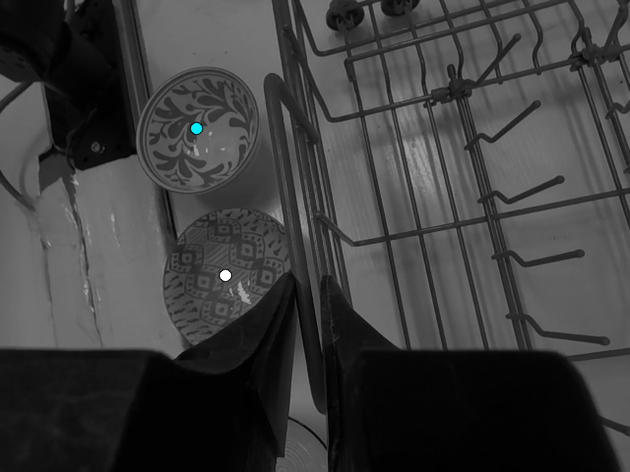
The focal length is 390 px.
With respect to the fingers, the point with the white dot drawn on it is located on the left.
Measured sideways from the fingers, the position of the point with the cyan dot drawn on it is 4.7 inches left.
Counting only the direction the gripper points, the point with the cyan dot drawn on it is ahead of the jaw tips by 9.4 inches.
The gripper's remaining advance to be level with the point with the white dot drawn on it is 4.5 inches.
